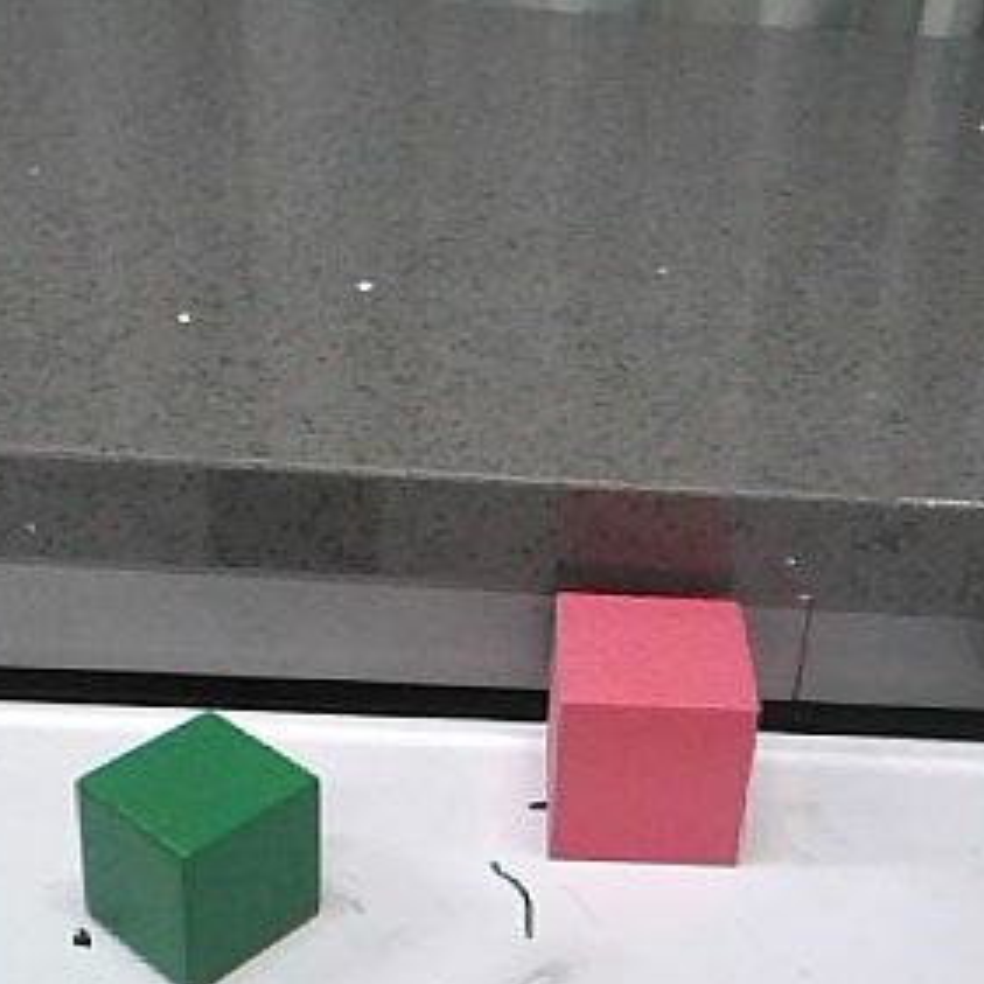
In the real scene, the green cube near (197, 828) and the big pink block near (656, 705) are separated by 13.4 centimeters, point to point.
The big pink block near (656, 705) appears at a camera distance of 49.8 centimeters.
